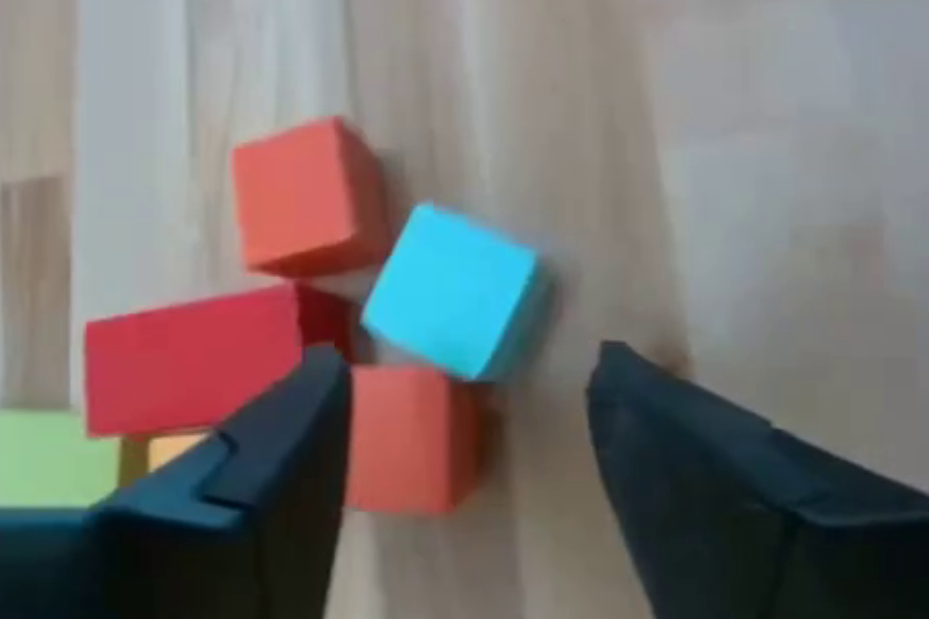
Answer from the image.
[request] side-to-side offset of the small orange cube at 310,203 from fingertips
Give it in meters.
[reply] left: 0.033 m
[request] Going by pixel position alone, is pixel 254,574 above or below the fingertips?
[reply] below
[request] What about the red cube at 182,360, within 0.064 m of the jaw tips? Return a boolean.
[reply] false
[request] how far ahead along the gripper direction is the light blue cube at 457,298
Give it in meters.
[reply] approx. 0.042 m
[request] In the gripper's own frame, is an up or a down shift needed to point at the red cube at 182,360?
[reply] down
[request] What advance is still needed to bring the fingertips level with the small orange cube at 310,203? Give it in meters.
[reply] approx. 0.060 m
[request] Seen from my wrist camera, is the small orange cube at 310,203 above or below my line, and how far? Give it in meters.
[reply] up: 0.013 m
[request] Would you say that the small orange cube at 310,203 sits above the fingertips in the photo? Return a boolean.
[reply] true
